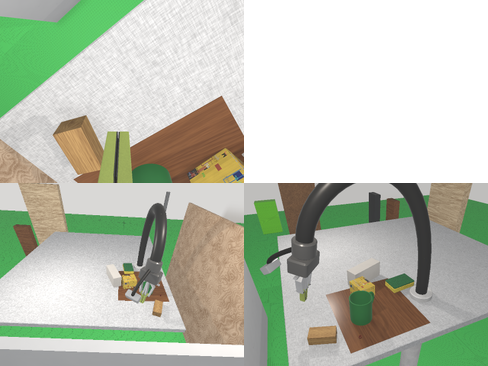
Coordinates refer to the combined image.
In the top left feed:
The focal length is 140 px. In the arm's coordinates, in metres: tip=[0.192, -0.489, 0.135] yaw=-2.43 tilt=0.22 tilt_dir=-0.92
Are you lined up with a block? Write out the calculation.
Block: at (80, 144)
Spot straight below the gripper: (121, 93)
Gap right in the image ≈ -0.060 m
Gap up in the image ≈ -0.066 m
Image right, in the arm's axes = (cos(yaw), sin(yaw)) = (cos(-2.43), sin(-2.43)) = (-0.757, -0.653)
Image up, in the arm's axes = (-sin(yaw), cos(yaw)) = (0.653, -0.757)
Move = gap right · image right + gap up · image up = -0.060 · (-0.757, -0.653) + (-0.066) · (0.653, -0.757) = (0.002, 0.089) m
Target = tip + move = (0.192, -0.489) + (0.002, 0.089) = (0.194, -0.400) m
Distance to move = √(0.002² + 0.089²) = 0.089 m
Lined up (within 0.02 m)? 0.089 ≥ 0.02, so no
